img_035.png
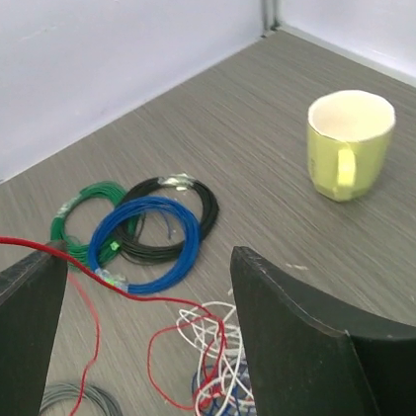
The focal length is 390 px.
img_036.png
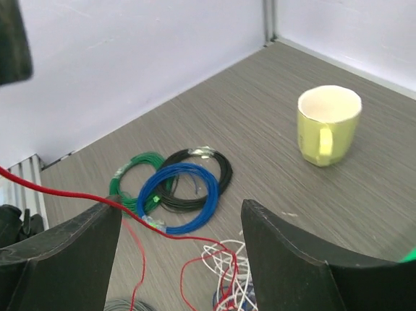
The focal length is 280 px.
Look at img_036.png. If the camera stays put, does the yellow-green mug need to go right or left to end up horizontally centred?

left

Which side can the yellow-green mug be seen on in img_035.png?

right

